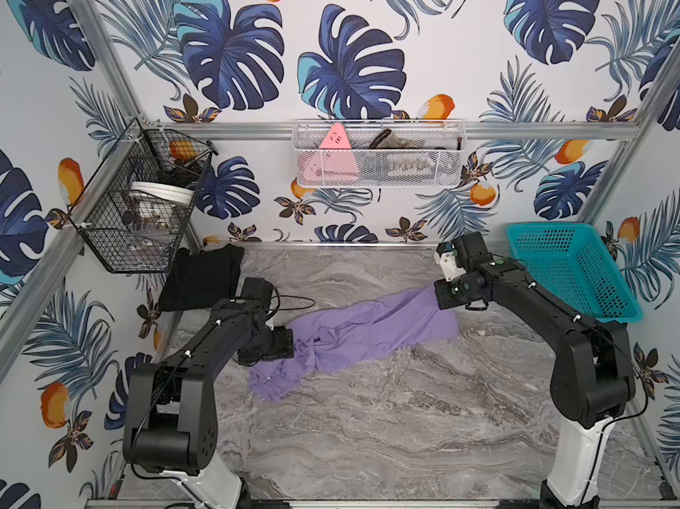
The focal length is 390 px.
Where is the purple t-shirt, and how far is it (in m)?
(324, 340), 1.020 m
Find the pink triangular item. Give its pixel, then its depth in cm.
(334, 161), 88.3 cm
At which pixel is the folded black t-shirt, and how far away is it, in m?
(212, 271), 1.138 m
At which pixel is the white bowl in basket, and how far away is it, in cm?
(166, 192), 81.4 cm
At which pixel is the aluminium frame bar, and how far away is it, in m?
(398, 128), 0.942 m
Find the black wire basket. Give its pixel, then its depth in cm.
(132, 220), 94.8 cm
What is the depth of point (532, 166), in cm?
105.9
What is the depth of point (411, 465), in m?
0.838
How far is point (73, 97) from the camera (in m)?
0.756
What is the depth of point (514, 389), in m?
0.947
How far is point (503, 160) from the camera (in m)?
1.044
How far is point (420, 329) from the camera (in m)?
0.985
